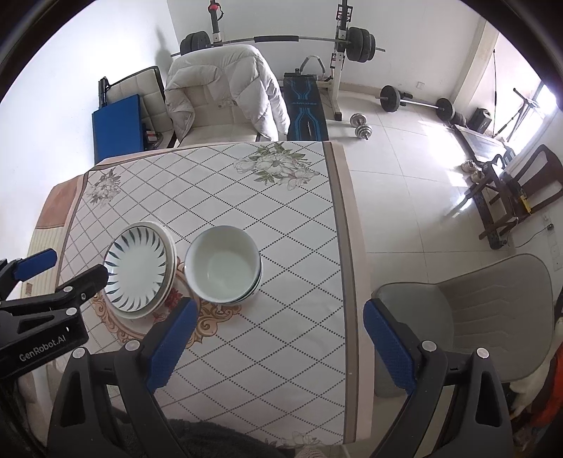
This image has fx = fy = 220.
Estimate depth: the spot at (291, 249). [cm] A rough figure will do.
Around 41 cm.

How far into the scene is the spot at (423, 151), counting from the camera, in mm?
The spot at (423, 151) sits about 1481 mm away.

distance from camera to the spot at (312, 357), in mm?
The depth is 331 mm.

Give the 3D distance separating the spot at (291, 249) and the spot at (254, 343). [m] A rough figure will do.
That's roughly 0.19 m.

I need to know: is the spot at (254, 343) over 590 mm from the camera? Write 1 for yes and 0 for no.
0

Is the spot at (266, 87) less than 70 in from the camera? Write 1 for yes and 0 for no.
1

